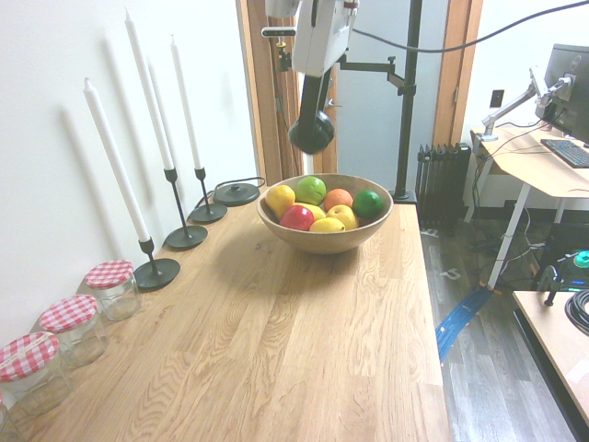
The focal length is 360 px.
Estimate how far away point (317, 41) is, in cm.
35.6
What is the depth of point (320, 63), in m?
0.364
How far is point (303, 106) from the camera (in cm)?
45.0
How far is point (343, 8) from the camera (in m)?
0.400
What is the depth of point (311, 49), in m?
0.360
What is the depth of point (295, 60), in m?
0.367
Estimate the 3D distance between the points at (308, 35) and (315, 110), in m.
0.106
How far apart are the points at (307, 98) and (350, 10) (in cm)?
10.4
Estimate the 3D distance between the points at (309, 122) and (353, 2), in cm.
13.8
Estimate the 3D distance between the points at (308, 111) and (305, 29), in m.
0.112
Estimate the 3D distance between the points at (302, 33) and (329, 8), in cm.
3.4
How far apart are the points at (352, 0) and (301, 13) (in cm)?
7.3
